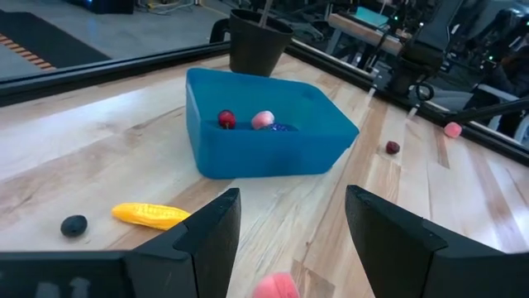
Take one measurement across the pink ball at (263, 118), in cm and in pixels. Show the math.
Physical span: about 3.1 cm
Endpoints: (251, 123), (273, 115)
Span in pixels = sqrt((273 - 251)^2 + (123 - 115)^2) = 23 px
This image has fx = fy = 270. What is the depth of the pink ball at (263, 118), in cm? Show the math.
Distance = focal length * physical span / span in pixels = 270 * 3.1 / 23 = 36.4 cm
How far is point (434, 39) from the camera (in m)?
0.579
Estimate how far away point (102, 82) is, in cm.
35.2
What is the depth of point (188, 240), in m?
0.063
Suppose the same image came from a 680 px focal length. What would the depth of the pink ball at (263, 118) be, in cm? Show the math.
Distance = focal length * physical span / span in pixels = 680 * 3.1 / 23 = 91.7 cm
